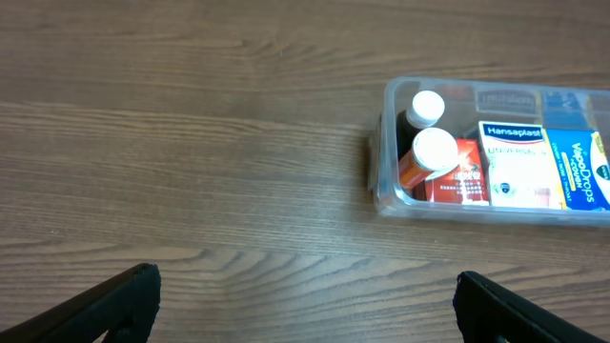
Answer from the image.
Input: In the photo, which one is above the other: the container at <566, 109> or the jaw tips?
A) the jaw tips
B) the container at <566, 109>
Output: B
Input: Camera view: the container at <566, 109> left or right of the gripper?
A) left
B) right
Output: B
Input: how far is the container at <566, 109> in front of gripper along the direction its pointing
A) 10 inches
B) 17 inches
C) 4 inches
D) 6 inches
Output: A
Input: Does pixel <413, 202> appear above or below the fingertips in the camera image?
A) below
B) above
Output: B
